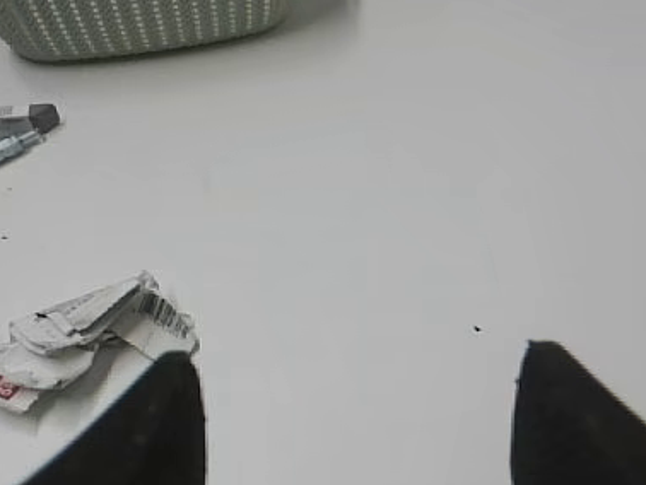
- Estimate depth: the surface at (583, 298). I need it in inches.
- 15.3 in
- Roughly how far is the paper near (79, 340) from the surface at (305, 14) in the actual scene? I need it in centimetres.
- 26.3 cm
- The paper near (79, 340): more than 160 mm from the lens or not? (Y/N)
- Y
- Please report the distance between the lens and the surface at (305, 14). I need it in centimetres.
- 52.8 cm
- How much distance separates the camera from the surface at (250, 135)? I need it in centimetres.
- 46.5 cm
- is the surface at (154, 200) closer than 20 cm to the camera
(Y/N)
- N
